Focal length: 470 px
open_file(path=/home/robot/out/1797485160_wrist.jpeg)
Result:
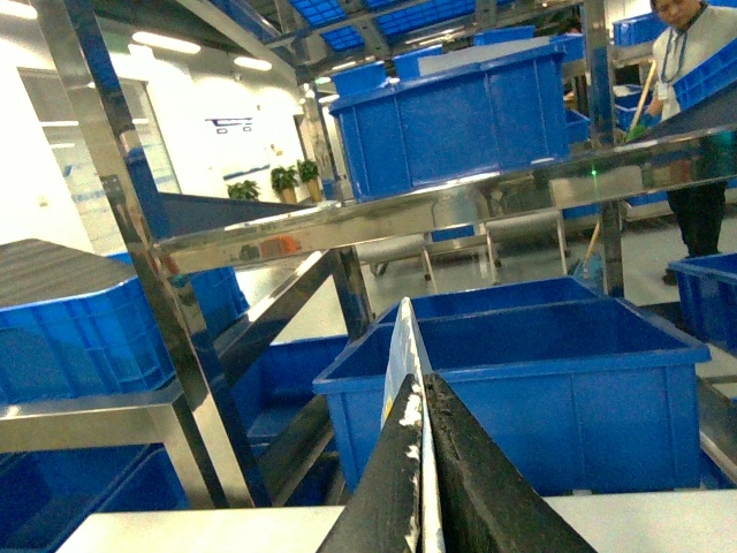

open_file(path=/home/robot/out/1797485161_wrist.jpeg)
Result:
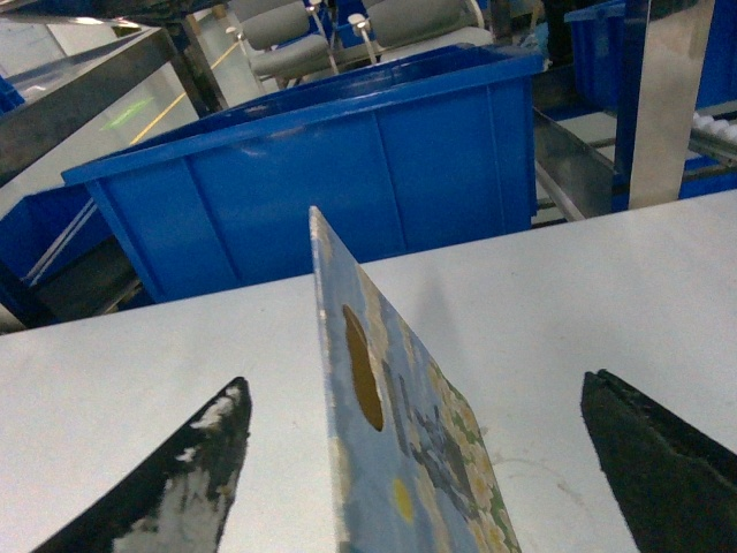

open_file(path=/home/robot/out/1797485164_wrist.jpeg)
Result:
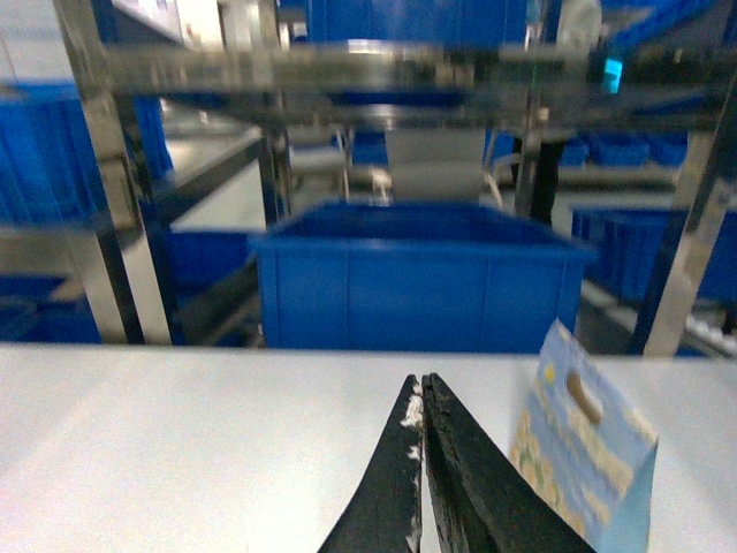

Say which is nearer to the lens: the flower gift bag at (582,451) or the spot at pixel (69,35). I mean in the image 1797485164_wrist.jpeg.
The flower gift bag at (582,451)
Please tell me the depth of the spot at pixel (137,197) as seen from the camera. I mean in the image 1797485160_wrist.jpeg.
Roughly 51.0 cm
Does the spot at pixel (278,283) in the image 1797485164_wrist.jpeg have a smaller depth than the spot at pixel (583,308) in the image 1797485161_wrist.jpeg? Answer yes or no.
No
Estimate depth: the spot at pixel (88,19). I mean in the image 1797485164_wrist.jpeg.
Roughly 45.9 cm
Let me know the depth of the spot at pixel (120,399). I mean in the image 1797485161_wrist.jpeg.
Roughly 36.6 cm
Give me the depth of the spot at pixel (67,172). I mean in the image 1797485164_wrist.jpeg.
Roughly 61.2 cm
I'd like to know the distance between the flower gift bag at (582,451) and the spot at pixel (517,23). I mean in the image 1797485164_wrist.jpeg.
Roughly 62.1 cm
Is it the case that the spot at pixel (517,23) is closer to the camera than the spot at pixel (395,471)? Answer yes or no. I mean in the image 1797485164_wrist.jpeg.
No
